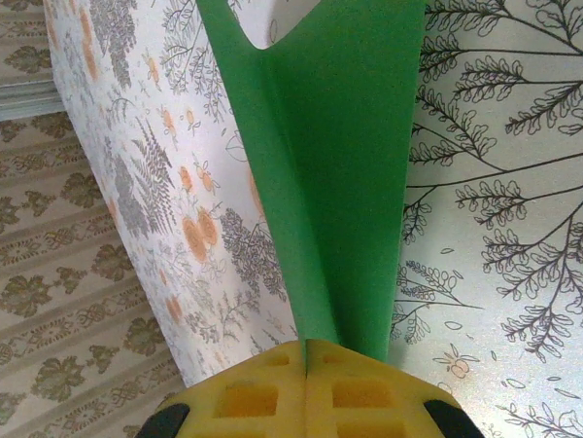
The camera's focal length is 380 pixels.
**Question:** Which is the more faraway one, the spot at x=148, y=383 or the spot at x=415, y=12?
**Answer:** The spot at x=148, y=383

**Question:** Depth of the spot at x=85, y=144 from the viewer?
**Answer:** 60.3 cm

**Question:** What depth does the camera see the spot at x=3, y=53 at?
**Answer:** 57.4 cm

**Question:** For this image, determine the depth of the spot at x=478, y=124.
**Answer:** 9.6 cm

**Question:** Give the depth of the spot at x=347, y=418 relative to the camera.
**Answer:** 5.9 cm

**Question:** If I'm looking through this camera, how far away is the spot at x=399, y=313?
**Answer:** 14.5 cm

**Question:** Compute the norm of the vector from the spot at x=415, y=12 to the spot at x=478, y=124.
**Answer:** 3.3 cm

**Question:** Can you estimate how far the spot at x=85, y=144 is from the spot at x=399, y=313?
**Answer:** 60.8 cm

